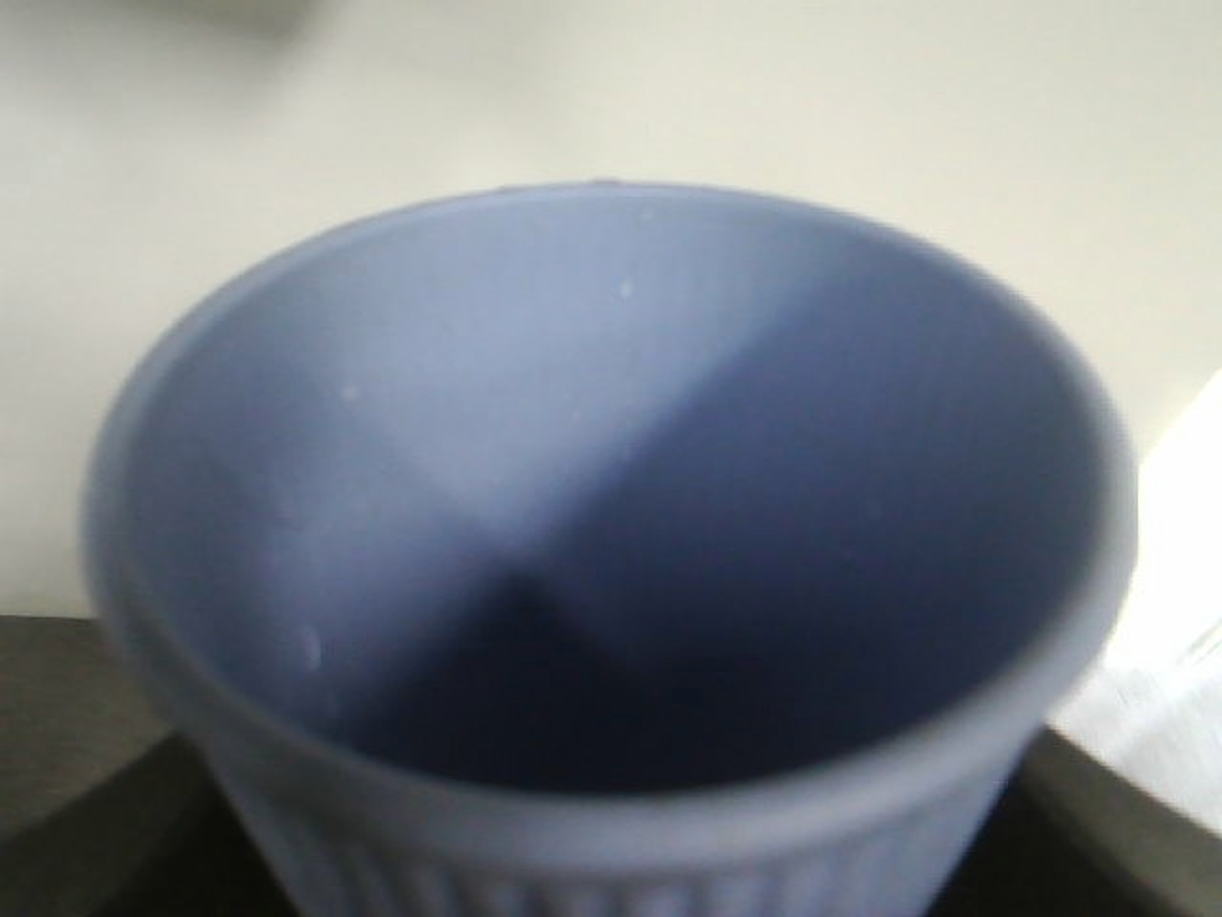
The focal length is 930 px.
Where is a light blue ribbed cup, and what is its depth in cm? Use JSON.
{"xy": [604, 549], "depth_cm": 12.9}
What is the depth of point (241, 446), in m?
0.088
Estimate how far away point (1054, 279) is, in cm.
42.1
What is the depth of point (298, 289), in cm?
9.4
